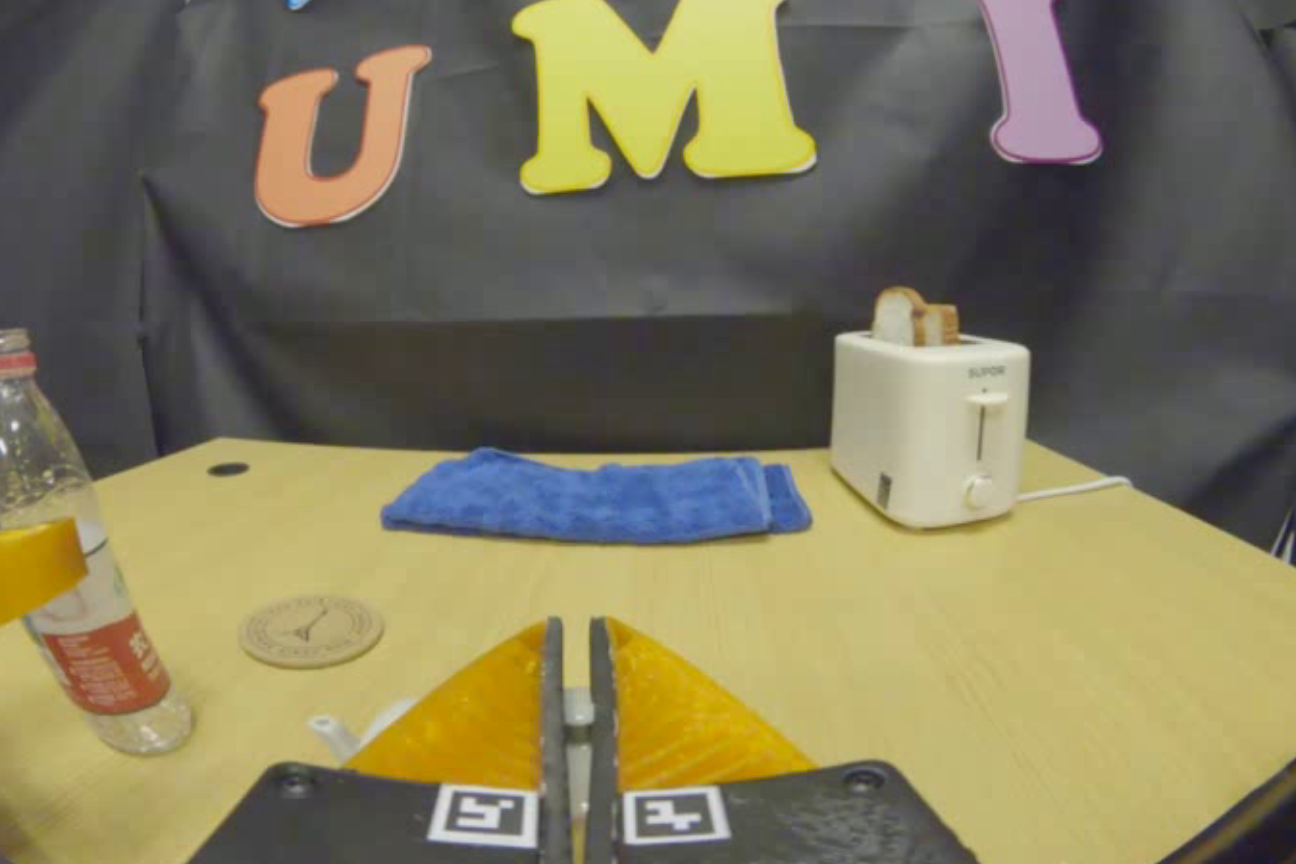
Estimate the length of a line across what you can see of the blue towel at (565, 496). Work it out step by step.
Real size: about 35.8 cm
Edge pixels: (402, 492), (806, 504)
Size in the image = sqrt((806 - 402)^2 + (504 - 492)^2) = 404 px
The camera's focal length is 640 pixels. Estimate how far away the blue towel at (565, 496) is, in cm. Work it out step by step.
Depth = focal length * real size / size in the image = 640 * 35.8 / 404 = 56.7 cm
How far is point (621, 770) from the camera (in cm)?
8.1
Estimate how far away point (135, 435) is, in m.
0.84
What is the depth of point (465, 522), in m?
0.52
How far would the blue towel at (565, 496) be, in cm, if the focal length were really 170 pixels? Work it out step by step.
Depth = focal length * real size / size in the image = 170 * 35.8 / 404 = 15.1 cm
